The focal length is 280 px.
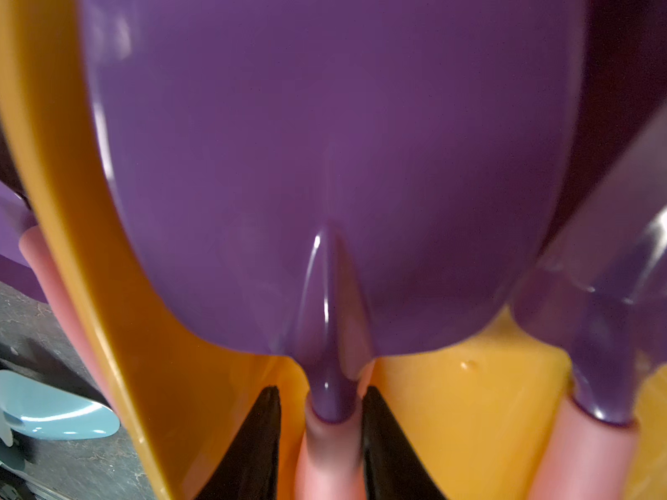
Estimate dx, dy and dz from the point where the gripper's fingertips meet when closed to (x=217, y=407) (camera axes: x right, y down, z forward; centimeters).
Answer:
(-2.9, -0.5, -1.3)

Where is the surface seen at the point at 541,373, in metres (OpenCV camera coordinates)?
(0.070, 0.039, 0.101)

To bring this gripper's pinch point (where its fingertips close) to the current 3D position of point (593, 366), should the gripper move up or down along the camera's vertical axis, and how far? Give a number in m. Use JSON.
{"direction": "up", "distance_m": 0.018}

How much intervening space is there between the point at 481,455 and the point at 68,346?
0.851 ft

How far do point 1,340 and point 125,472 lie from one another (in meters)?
0.150

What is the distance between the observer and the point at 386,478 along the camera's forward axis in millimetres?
63

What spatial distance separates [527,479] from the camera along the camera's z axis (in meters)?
0.122

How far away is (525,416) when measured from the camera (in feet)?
0.362

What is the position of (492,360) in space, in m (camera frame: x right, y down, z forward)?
(0.056, 0.036, 0.104)

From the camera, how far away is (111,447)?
0.777ft

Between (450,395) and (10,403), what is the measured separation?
298 millimetres

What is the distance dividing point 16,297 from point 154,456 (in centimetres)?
21.3

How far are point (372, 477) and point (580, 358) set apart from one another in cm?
6.7

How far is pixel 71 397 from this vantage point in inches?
7.75

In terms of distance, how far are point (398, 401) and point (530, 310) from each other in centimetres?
6.4

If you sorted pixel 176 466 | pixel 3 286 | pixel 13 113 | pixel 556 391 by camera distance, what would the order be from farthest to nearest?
1. pixel 3 286
2. pixel 556 391
3. pixel 176 466
4. pixel 13 113

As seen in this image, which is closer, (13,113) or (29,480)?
(13,113)

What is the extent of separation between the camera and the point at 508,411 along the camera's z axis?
0.111m

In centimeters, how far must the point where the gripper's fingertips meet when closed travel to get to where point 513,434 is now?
7.9

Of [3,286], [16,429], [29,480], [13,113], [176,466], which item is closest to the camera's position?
[13,113]

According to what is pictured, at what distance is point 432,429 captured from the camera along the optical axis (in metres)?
0.126

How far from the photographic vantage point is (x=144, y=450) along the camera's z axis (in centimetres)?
6.3

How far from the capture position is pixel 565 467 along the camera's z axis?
9.8cm

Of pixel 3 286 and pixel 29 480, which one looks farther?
pixel 29 480

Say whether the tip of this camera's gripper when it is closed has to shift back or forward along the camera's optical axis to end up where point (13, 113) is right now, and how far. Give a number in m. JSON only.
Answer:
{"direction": "back", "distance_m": 0.062}

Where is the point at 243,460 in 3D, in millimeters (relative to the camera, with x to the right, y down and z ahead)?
(-21, 46, 65)
